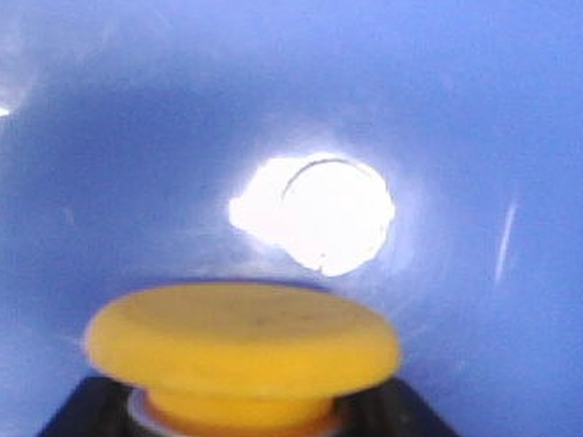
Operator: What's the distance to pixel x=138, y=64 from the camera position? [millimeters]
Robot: 124 millimeters
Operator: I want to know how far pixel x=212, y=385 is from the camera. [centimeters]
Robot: 10.1 centimeters
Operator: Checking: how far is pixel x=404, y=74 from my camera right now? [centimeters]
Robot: 13.0 centimeters
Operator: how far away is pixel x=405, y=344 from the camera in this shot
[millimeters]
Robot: 132 millimeters
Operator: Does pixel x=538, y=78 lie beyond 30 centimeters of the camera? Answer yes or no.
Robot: No
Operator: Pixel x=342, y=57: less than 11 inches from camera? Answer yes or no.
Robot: Yes
